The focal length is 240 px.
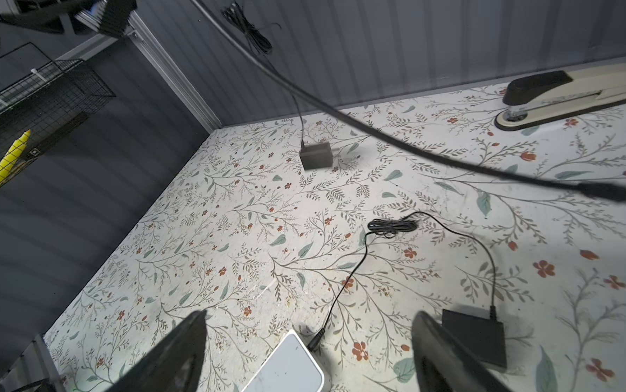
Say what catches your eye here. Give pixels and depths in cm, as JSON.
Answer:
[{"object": "white box", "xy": [283, 373], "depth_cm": 27.5}]

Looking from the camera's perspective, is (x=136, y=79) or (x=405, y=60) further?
(x=136, y=79)

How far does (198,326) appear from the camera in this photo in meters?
0.084

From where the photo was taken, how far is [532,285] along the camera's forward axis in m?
0.245

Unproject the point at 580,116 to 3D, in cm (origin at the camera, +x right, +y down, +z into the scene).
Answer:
(36.3, -10.1, 32.4)

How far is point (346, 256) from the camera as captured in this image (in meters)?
0.351

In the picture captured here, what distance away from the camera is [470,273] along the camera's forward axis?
273 mm

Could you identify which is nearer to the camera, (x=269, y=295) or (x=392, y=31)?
(x=269, y=295)

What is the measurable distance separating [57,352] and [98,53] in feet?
2.301

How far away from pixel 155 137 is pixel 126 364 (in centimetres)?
61.6

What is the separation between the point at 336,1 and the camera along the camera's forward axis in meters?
0.457

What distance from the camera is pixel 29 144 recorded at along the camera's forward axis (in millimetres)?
451

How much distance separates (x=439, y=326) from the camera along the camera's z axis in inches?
3.29

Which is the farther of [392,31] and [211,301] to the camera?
[392,31]

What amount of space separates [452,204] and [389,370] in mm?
209

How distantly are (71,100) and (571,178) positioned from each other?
994mm

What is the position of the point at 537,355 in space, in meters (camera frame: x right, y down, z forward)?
(0.198, 0.131, 0.216)

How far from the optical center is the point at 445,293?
27.2 centimetres
